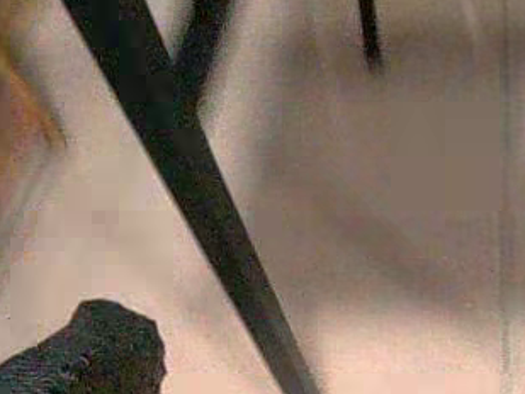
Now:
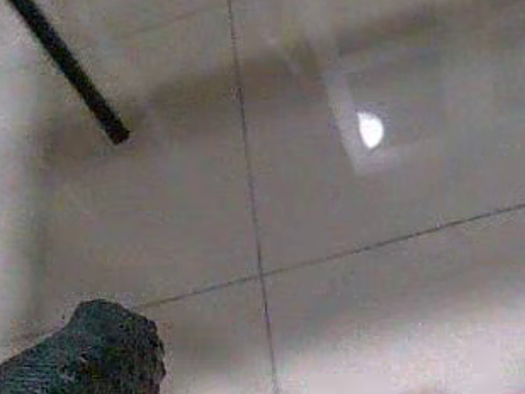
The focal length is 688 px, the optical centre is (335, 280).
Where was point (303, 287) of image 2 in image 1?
out of view
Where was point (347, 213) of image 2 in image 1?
out of view
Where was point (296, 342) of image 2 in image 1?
out of view
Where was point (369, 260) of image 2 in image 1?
out of view
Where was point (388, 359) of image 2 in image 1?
out of view
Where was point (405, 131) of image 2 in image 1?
out of view
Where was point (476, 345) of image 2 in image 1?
out of view
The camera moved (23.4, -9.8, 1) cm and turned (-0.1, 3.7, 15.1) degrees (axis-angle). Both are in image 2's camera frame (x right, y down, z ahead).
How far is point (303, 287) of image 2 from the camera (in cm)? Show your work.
Match in image 1: out of view, so can't triangulate
Estimated depth ≈ 84.5 cm
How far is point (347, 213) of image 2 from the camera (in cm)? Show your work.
Match in image 1: out of view, so can't triangulate
Estimated depth ≈ 87.5 cm
